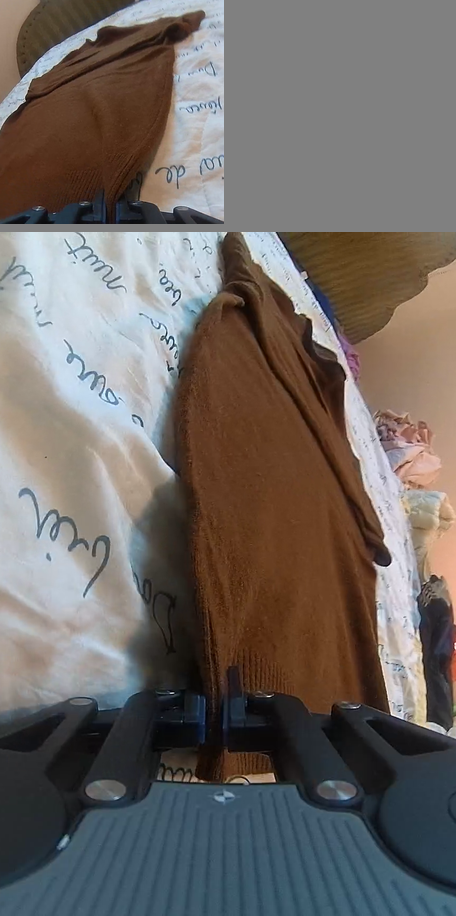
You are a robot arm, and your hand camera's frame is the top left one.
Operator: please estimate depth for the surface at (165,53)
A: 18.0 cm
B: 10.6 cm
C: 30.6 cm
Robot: C: 30.6 cm
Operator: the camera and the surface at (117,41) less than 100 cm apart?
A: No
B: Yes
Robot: B: Yes
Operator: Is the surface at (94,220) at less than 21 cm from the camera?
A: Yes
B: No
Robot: A: Yes
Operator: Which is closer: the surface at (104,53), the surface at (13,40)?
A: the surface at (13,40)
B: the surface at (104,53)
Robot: B: the surface at (104,53)
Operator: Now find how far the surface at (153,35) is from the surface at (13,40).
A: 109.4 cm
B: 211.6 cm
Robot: A: 109.4 cm
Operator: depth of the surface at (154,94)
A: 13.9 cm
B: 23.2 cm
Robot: B: 23.2 cm
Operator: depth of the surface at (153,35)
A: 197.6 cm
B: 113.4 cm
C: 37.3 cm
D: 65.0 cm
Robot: C: 37.3 cm
